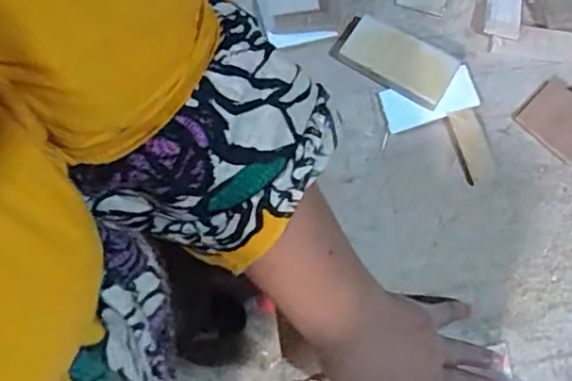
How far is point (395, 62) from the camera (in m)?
0.56
